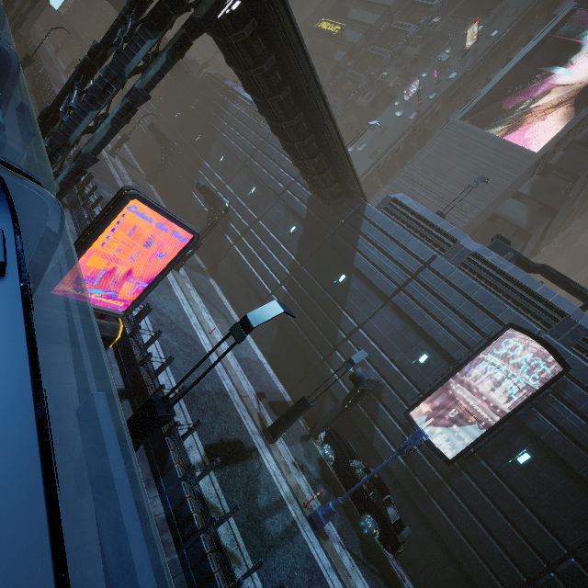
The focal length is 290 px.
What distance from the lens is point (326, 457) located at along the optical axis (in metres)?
13.4

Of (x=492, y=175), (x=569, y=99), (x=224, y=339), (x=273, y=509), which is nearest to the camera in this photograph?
(x=224, y=339)

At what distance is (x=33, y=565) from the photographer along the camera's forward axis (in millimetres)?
1099

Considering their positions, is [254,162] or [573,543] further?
[254,162]

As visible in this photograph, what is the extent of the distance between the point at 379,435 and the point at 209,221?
65.6 ft

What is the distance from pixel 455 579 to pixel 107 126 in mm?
22486

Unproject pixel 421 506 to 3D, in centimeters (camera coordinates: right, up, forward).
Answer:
(581, -970, 1341)

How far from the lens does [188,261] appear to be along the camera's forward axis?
22297 millimetres

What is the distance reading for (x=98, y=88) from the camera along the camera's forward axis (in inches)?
380

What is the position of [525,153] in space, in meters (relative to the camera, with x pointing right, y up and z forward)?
(20.86, 12.60, 26.44)

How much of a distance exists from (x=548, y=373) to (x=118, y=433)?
16246 millimetres

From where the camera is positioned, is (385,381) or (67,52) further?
(67,52)

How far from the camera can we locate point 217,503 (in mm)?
8422

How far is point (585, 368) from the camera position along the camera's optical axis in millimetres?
12352

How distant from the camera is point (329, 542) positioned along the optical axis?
1077cm

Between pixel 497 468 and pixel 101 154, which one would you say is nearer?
pixel 497 468

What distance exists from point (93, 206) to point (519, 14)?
47.3 m

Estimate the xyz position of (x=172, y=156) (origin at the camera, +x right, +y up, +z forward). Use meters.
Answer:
(-12.77, 14.41, 30.84)

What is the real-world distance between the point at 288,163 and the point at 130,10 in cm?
1400

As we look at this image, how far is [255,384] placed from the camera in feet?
51.4

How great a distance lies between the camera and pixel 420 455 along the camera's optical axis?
1401cm

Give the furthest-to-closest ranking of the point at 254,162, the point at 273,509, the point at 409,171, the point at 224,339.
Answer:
1. the point at 409,171
2. the point at 254,162
3. the point at 273,509
4. the point at 224,339

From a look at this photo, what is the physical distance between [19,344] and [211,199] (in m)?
23.3
